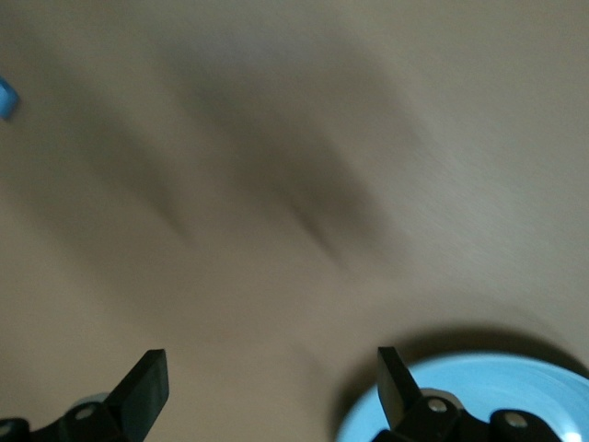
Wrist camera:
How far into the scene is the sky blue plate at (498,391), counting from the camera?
0.233 metres or so.
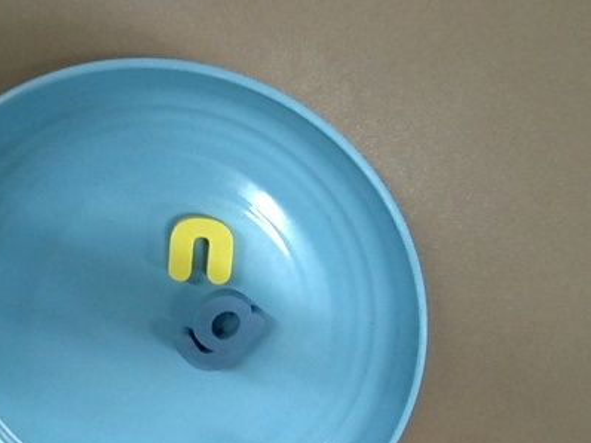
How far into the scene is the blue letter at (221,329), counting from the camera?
0.216 metres or so.
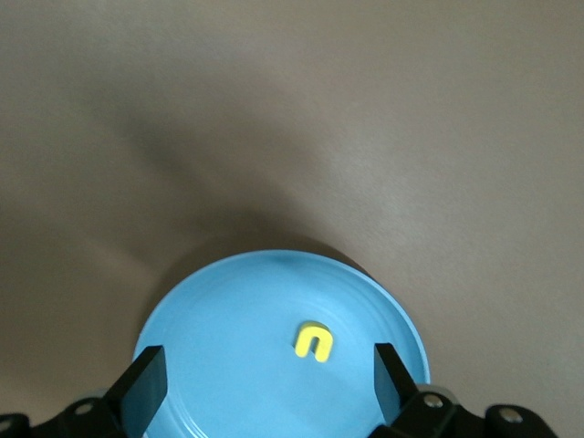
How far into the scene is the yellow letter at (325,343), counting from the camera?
0.239 metres or so.
